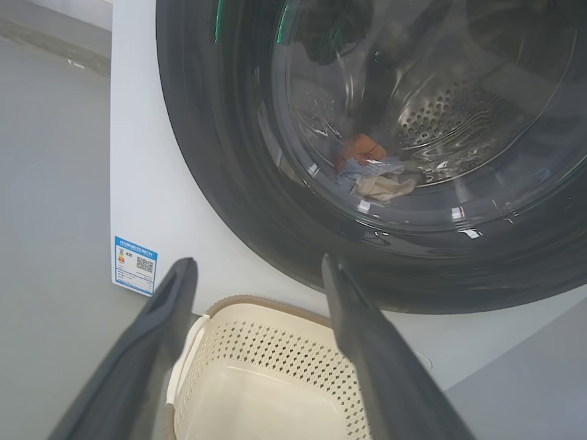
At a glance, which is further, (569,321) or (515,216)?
(569,321)

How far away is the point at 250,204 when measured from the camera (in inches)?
12.91

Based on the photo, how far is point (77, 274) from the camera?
1.651ft

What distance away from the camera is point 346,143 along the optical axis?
0.394 metres

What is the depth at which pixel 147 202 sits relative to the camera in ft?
1.252

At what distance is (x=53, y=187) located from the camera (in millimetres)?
594

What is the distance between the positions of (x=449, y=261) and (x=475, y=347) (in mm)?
197

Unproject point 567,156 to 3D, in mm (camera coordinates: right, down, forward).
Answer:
(250, -58, 302)

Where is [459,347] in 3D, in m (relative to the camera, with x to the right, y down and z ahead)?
(0.228, 0.175, 0.463)

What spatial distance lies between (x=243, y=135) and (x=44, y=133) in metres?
0.619

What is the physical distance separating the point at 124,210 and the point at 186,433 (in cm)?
29.5

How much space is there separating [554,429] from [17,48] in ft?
4.976

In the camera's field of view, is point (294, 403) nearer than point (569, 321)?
Yes

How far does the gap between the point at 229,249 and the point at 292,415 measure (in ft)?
0.897

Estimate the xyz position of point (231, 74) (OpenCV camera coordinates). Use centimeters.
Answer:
(-5.2, -12.4, 26.6)

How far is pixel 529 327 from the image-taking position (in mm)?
422

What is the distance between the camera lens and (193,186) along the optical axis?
1.168 feet

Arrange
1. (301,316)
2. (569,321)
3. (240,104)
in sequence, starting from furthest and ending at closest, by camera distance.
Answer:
(569,321), (301,316), (240,104)

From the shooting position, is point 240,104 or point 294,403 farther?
point 294,403

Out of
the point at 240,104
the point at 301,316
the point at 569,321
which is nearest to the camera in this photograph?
the point at 240,104

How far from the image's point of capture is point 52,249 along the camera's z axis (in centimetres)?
51.7

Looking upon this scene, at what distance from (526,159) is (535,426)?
549 millimetres

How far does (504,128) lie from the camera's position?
333 mm
